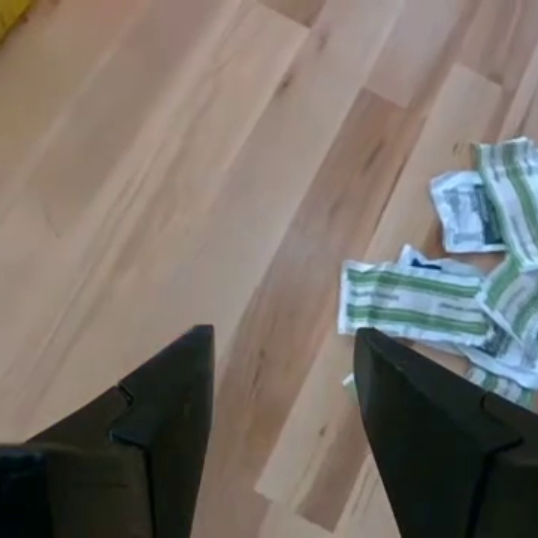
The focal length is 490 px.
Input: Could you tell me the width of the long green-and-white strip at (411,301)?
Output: 38 millimetres
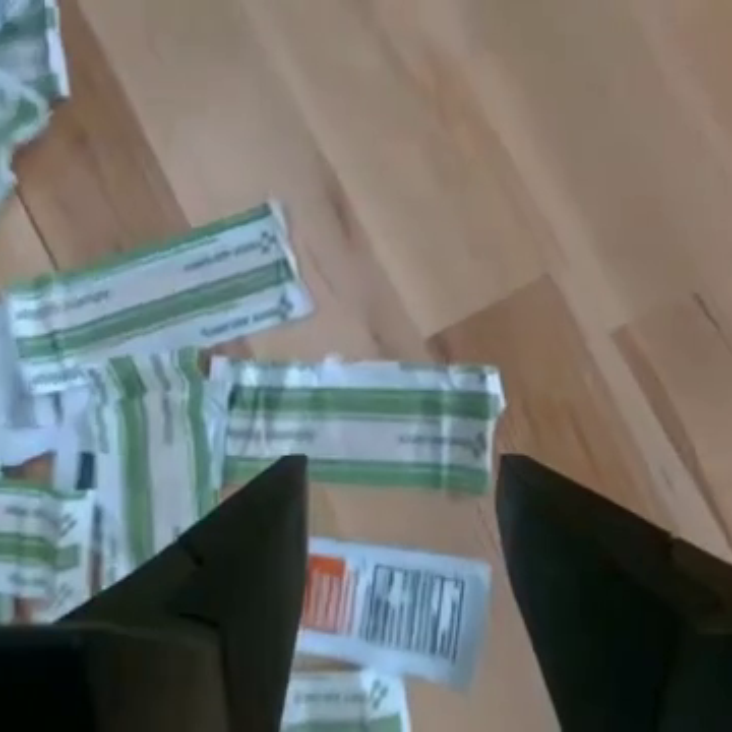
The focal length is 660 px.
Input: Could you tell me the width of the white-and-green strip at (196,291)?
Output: 31 millimetres
